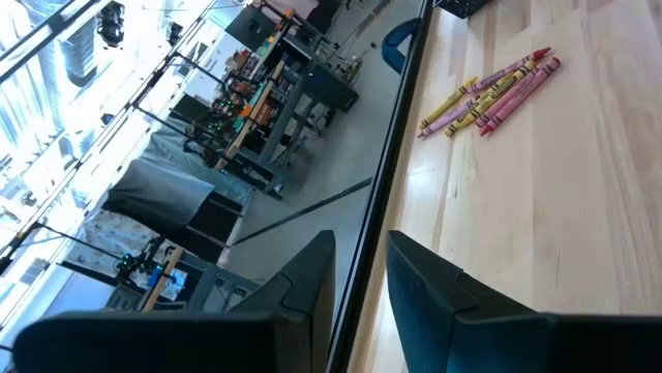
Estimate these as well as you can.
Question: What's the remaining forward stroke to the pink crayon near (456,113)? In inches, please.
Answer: 12.3in

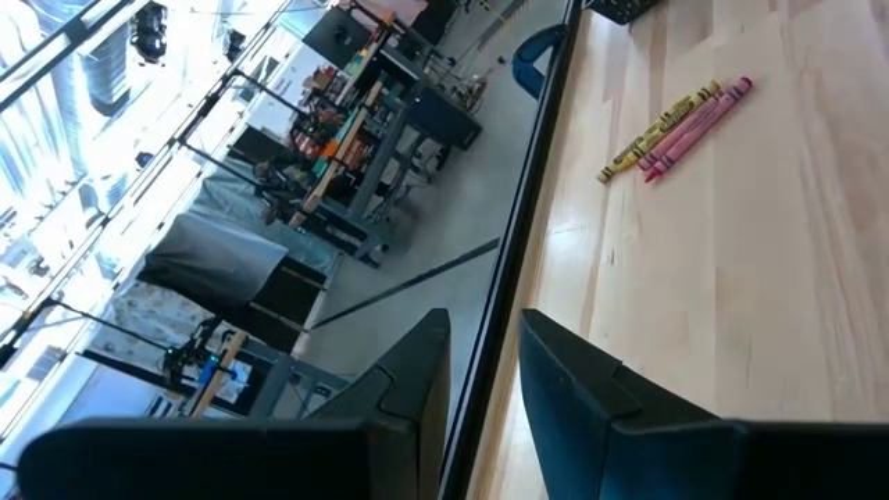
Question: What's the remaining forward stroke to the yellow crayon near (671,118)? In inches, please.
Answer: 10.6in

